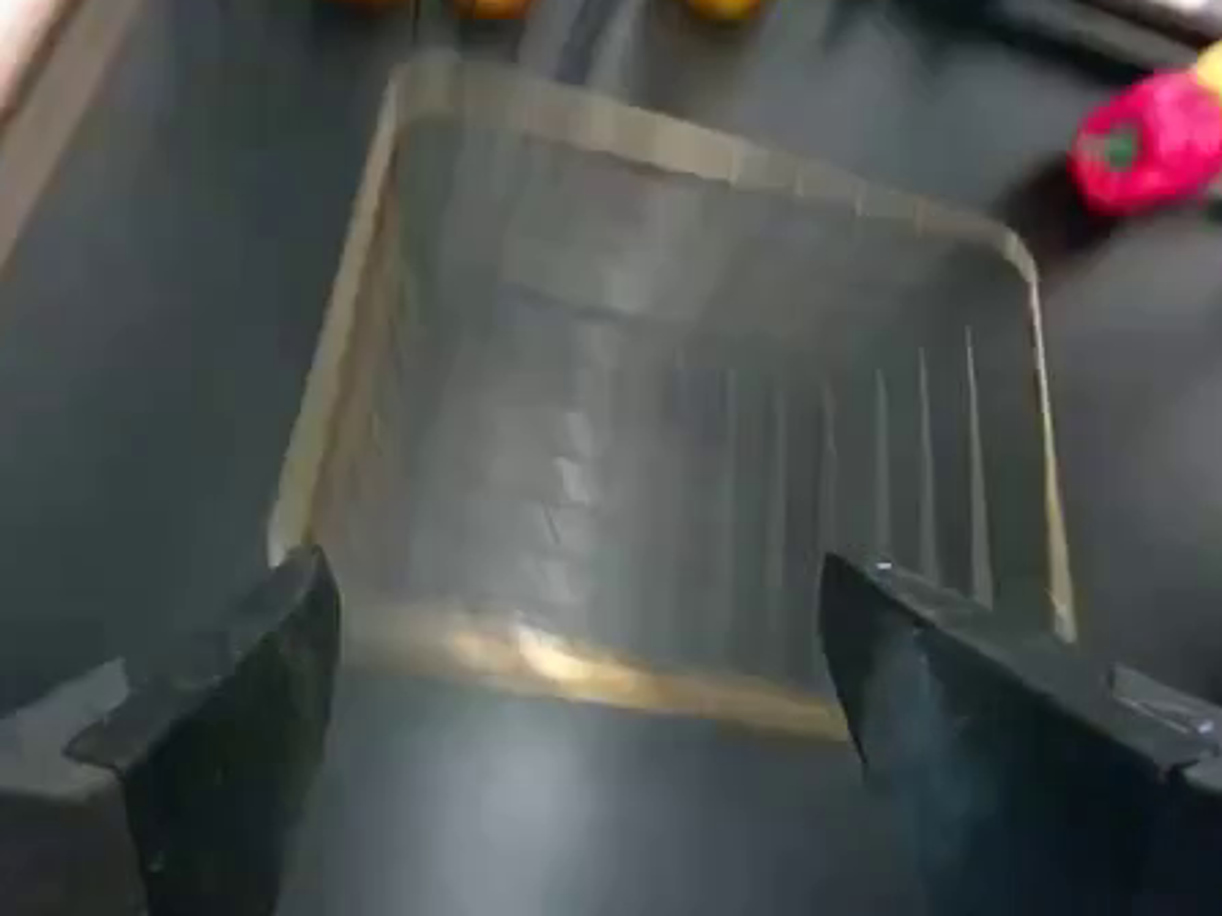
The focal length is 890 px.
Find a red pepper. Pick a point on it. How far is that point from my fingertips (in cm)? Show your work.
Where the fingertips would meet: at (587, 587), depth ≈ 11.0 cm
Red pepper: at (1149, 154), depth ≈ 53.9 cm
Forward = object depth - fingertip depth = 53.9 - 11.0 = 42.9 cm
Right of the fingertips ≈ 38.6 cm
Down from the fingertips ≈ -19.0 cm
Distance = √(forward² + right² + down²) = √(42.9² + 38.6² + (-19.0)²) = 60.8 cm
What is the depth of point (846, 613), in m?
0.10
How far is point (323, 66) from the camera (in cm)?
48.5
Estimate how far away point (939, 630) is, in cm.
8.3
